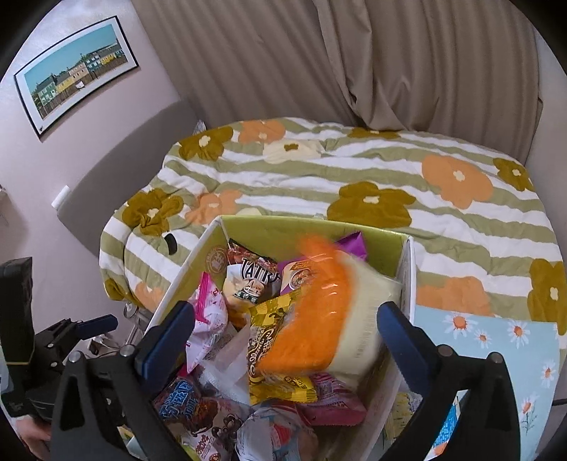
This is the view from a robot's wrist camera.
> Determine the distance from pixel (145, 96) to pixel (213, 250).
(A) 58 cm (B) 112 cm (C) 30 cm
B
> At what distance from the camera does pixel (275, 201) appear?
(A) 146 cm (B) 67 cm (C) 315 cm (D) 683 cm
B
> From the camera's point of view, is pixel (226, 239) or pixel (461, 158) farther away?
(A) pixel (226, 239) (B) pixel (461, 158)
B
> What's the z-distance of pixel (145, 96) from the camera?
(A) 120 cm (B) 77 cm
B
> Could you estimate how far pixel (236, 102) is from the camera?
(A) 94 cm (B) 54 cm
A
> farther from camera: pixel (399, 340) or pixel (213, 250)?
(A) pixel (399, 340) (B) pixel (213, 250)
B
